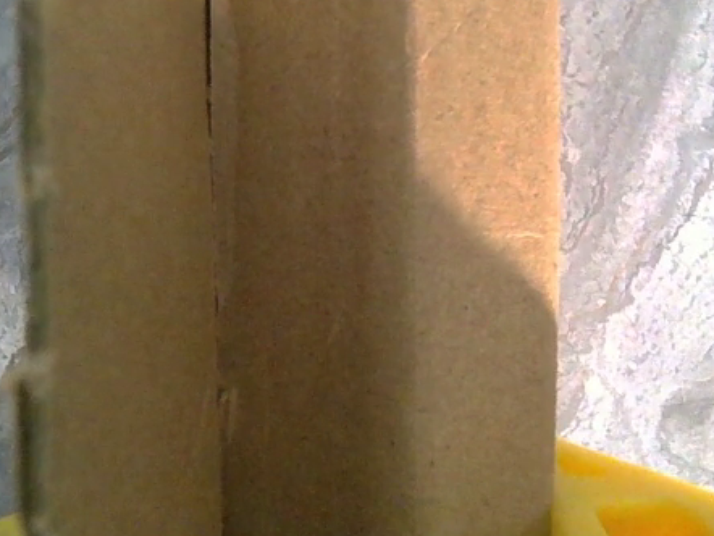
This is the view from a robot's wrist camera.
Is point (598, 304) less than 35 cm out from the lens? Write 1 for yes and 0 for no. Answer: 1
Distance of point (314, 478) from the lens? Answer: approximately 7.0 cm
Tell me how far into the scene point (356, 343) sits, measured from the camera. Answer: approximately 6.6 cm
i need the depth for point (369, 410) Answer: approximately 6.6 cm
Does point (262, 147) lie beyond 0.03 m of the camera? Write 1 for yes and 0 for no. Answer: 1
